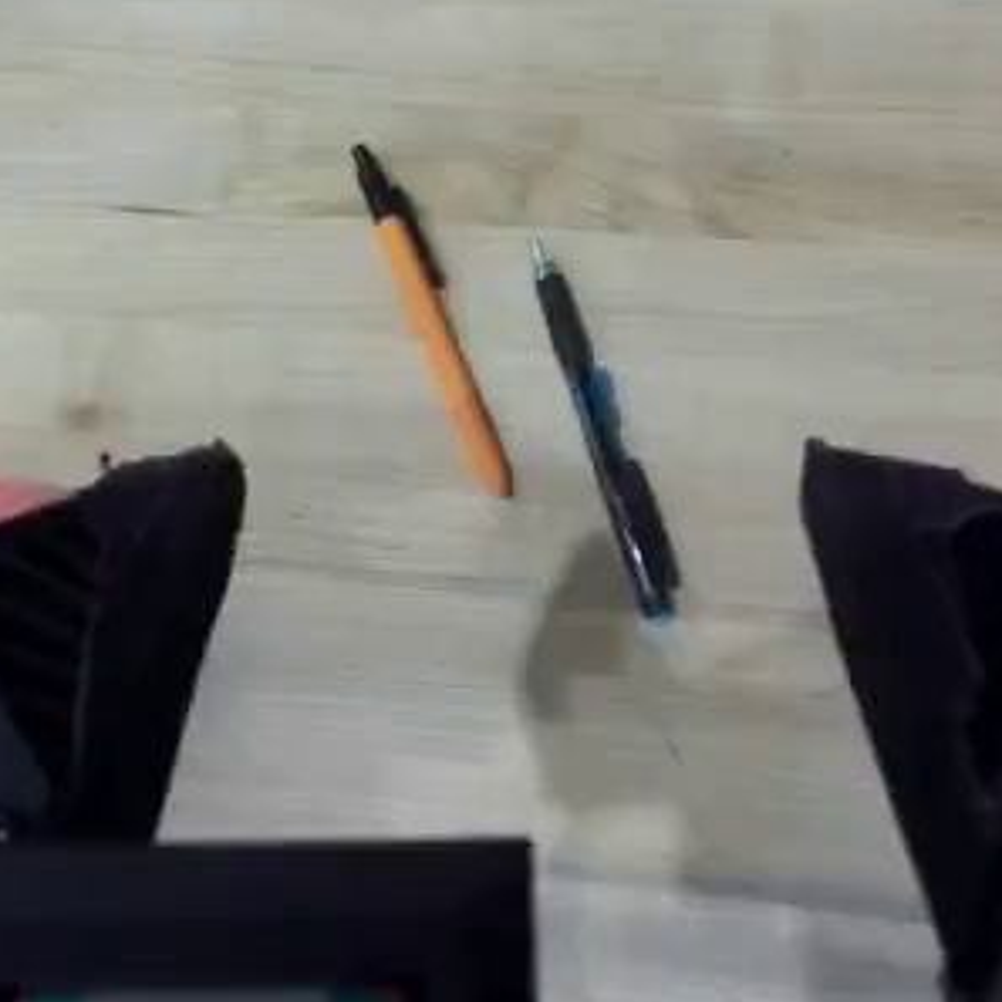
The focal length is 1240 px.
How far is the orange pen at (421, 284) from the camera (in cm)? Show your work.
True size ≈ 14.5 cm
Edge pixels: (369, 148), (503, 498)
Size in pixels = √((503 − 369)² + (498 − 148)²) = 375 px
Depth = focal length × true size ÷ size in pixels = 1240 × 14.5 ÷ 375 = 47.9 cm
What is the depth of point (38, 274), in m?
0.490
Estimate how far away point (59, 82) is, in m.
0.508
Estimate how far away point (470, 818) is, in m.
0.420
